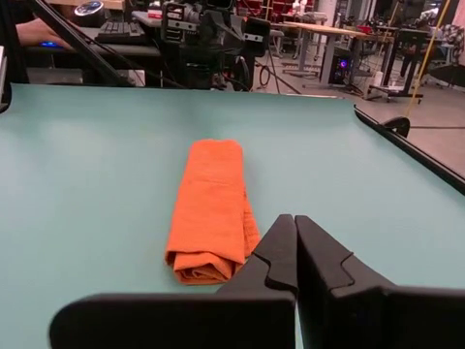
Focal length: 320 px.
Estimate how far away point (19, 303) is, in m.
0.24
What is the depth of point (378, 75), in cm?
379.7
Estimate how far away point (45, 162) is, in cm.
40.1
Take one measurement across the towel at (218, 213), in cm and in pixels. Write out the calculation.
Physical size ≈ 8.3 cm
Edges: (175, 205), (255, 221)
Apparent size = √((255 - 175)² + (221 - 205)²) = 82 px
